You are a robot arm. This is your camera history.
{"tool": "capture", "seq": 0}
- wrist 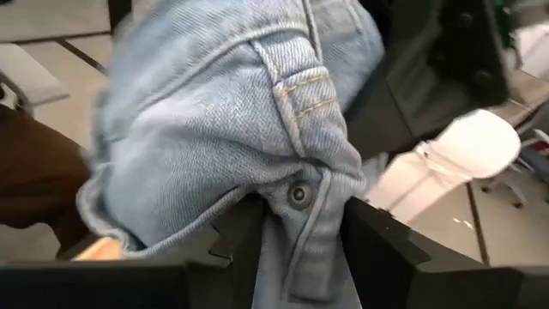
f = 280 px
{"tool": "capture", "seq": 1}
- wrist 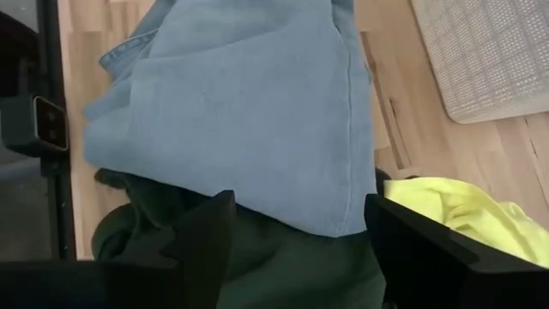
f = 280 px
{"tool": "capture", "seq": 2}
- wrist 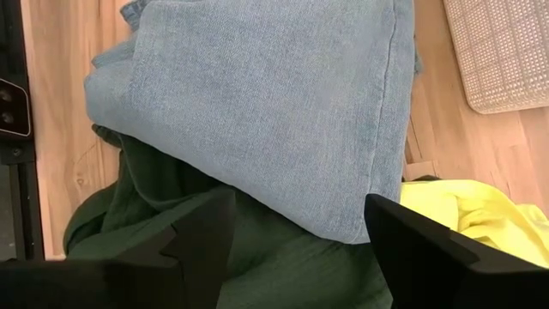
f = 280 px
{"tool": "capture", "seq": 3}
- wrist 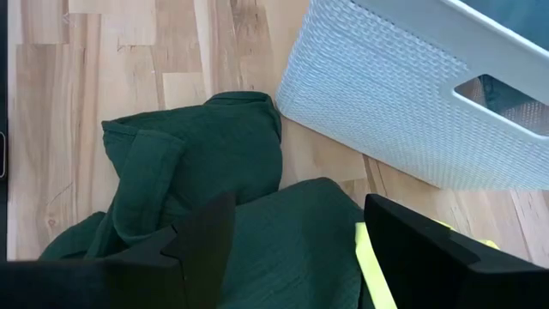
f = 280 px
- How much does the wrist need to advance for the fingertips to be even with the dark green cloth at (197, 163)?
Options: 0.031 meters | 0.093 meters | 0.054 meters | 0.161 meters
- 0.161 meters
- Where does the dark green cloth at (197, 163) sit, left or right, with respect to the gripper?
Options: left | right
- left
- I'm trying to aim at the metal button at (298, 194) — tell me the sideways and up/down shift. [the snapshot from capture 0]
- left: 0.003 meters and up: 0.011 meters
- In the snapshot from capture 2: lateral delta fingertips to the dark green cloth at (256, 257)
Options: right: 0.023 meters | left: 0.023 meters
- left: 0.023 meters
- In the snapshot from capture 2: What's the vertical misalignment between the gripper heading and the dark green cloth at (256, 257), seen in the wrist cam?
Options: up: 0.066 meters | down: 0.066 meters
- down: 0.066 meters
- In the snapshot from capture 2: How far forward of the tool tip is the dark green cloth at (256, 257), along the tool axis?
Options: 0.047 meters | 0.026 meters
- 0.047 meters
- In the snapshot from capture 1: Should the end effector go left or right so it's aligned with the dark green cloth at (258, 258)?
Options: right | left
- left
